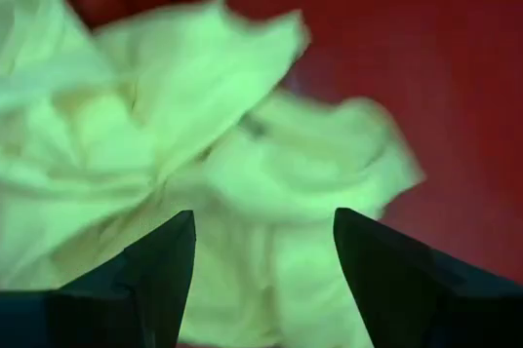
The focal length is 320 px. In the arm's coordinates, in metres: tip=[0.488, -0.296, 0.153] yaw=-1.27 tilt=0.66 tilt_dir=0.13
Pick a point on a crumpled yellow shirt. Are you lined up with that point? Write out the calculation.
Crumpled yellow shirt: pixel (165, 155)
Where the gripper would land if lowered vertically: (223, 251)
Error right in the picture ≈ -0.047 m
Error up in the picture ≈ 0.069 m
Picture right, in the arm's axes = (cos(yaw), sin(yaw)) = (cos(-1.27), sin(-1.27)) = (0.296, -0.955)
Picture up, in the arm's axes = (-sin(yaw), cos(yaw)) = (0.955, 0.296)
Move = error right × picture right + error up × picture up = -0.047 × (0.296, -0.955) + 0.069 × (0.955, 0.296) = (0.052, 0.065) m
Goal = tip + move = (0.488, -0.296) + (0.052, 0.065) = (0.540, -0.231) m
Distance to move = √(0.052² + 0.065²) = 0.083 m
Lined up (within 0.02 m)? 0.083 ≥ 0.02, so no
